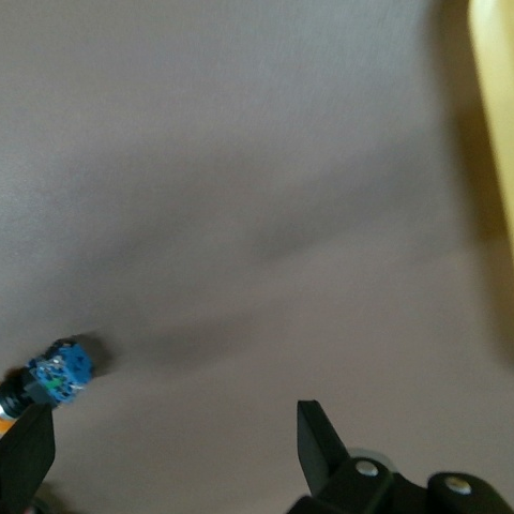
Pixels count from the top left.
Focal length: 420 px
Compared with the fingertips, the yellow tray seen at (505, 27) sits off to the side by 15.1 cm to the right.
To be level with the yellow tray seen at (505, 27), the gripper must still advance 4.3 cm.
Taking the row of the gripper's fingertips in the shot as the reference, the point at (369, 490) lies below it.
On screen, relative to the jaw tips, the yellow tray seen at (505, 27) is higher.
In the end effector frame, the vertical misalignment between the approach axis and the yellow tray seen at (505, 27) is 16.2 cm up.
